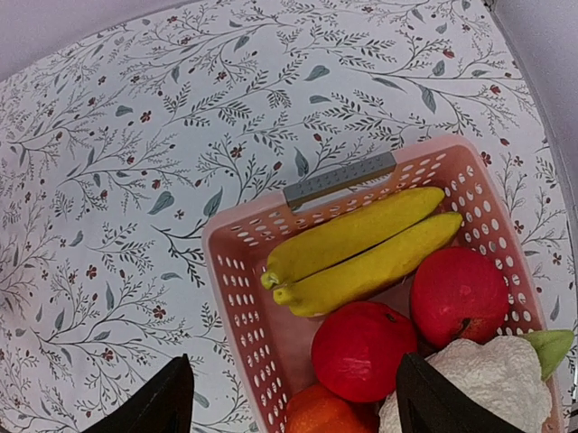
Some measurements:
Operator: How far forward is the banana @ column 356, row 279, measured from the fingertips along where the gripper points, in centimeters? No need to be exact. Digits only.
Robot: 12
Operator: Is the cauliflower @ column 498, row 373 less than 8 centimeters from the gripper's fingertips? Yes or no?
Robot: No.
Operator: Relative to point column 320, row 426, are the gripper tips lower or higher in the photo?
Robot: Higher.
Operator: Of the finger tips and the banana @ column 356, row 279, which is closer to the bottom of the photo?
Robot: The finger tips.
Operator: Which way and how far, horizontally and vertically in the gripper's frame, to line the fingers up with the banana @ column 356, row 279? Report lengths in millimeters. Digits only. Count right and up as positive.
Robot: (49, -53)
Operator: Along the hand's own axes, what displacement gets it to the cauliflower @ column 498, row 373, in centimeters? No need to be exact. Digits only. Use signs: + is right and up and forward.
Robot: (12, -5, 2)
